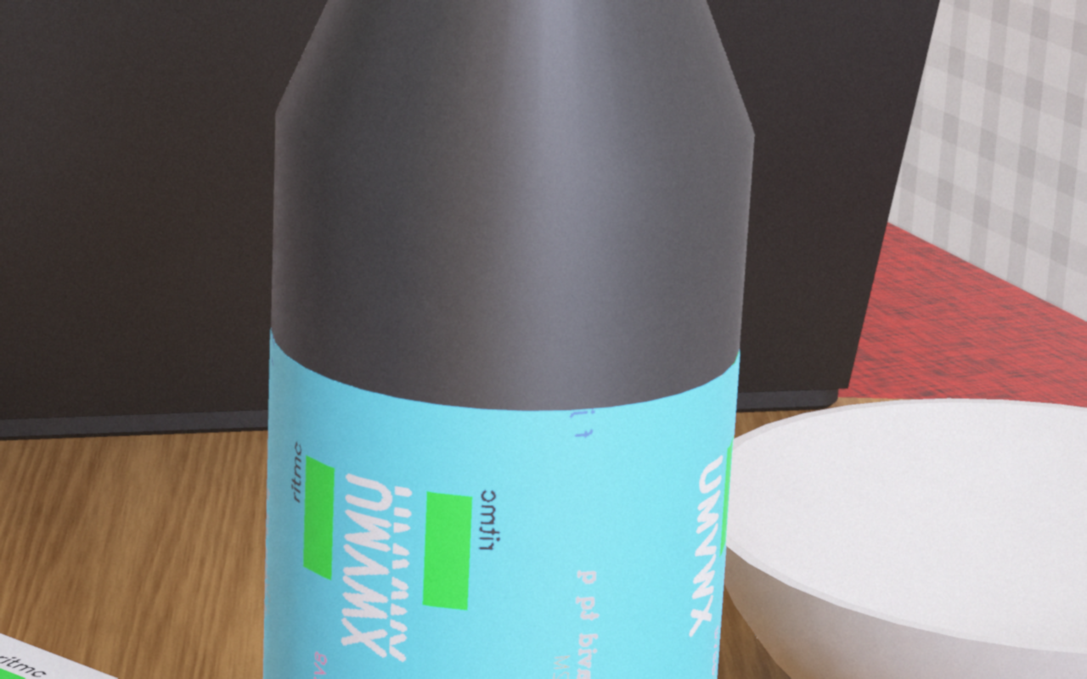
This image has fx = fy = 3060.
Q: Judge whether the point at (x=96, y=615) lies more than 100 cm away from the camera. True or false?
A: false
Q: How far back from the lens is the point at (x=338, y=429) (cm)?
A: Close to 47.3 cm.
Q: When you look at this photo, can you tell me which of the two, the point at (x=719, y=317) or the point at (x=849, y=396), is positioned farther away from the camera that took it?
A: It would be the point at (x=849, y=396).
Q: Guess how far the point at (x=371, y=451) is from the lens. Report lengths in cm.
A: Roughly 47.0 cm.
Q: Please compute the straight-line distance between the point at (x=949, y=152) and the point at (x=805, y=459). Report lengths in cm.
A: About 59.6 cm.
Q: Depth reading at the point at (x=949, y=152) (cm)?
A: Around 133.6 cm.
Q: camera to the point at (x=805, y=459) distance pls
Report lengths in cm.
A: It's roughly 76.1 cm from the lens.
